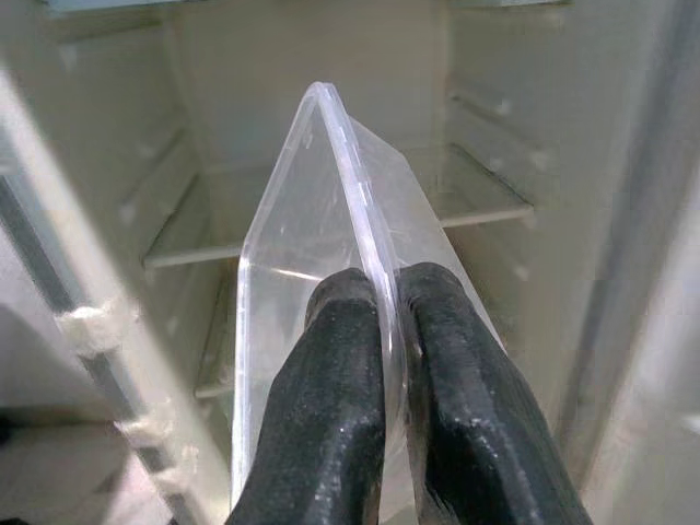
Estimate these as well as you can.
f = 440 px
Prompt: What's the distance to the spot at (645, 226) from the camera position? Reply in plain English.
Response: In this image, the depth of the spot at (645, 226) is roughly 31 centimeters.

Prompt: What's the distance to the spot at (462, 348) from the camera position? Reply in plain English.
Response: In this image, the depth of the spot at (462, 348) is roughly 6 centimeters.

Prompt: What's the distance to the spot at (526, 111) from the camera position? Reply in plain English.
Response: In this image, the depth of the spot at (526, 111) is roughly 44 centimeters.

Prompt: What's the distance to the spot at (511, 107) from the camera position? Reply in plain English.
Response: In this image, the depth of the spot at (511, 107) is roughly 46 centimeters.

